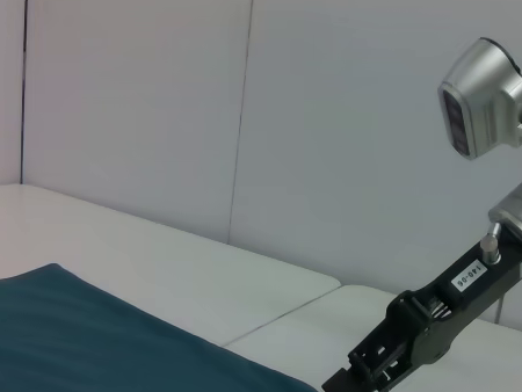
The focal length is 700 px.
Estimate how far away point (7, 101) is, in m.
1.059
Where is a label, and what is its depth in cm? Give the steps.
Position in the image: (475, 270)
Edges: (456, 286), (481, 264)
Size in the image = √((481 − 456)² + (286 − 264)²) = 33 px
Actual size ≈ 2.2 cm
Depth = focal length × actual size / size in the image = 700 × 2.2 / 33 = 46.7 cm
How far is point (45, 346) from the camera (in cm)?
58.7
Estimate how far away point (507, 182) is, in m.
0.796
